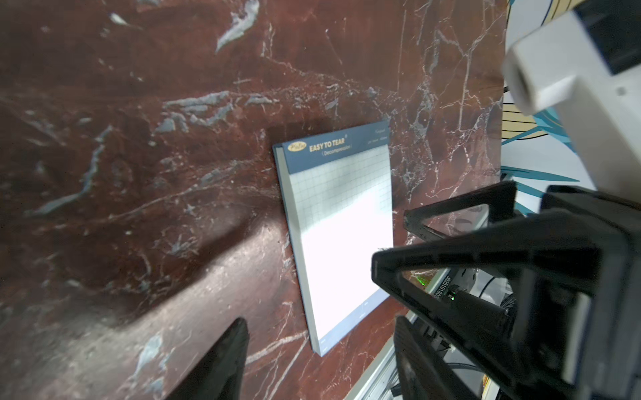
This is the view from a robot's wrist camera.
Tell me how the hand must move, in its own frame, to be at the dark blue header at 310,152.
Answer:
Left by 0.5cm, up by 5.2cm, forward by 6.6cm.
